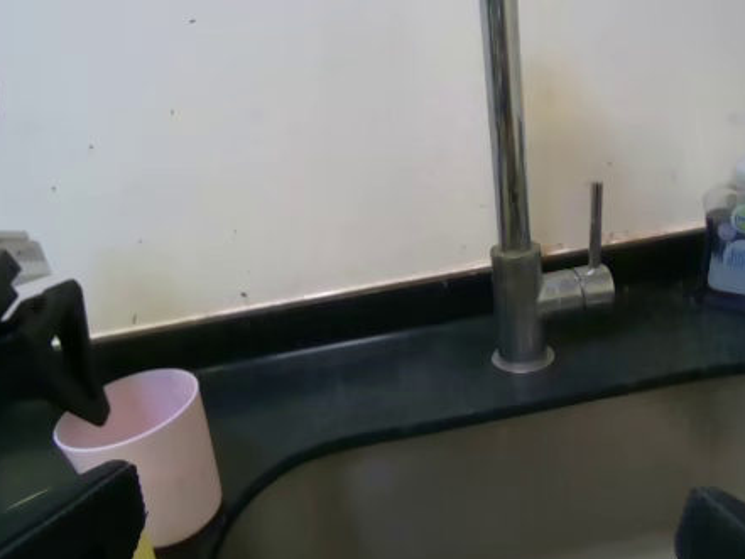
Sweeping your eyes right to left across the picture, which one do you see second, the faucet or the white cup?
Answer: The white cup.
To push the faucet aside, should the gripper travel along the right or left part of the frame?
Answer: Right.
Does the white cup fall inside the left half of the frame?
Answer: Yes.
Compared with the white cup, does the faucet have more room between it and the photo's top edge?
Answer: No.
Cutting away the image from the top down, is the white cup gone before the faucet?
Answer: No.
